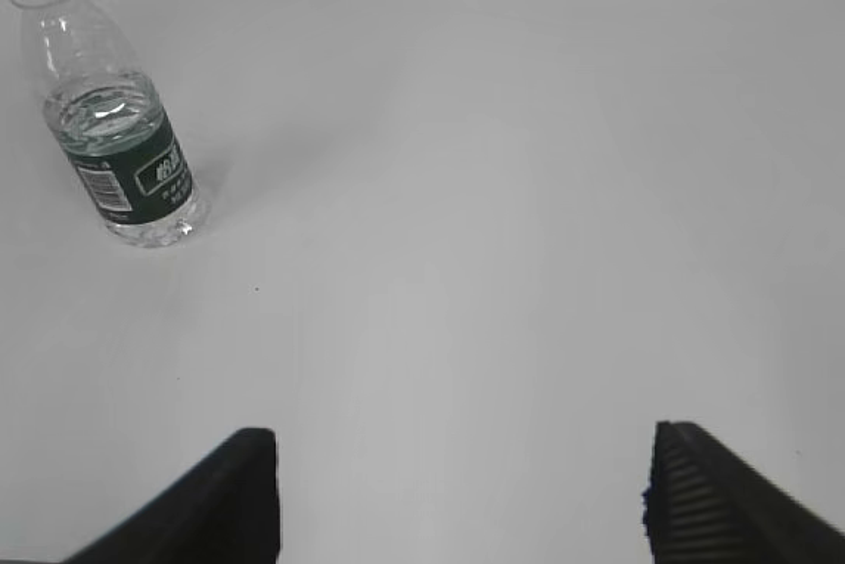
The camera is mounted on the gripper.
The forward distance from the fingertips along the gripper's axis to the bottle is 296 mm.
In the left-right direction, the bottle is displaced from the claw by 183 mm to the left.
In the wrist camera image, the vertical offset of the bottle from the gripper's pointing line is 19 mm up.
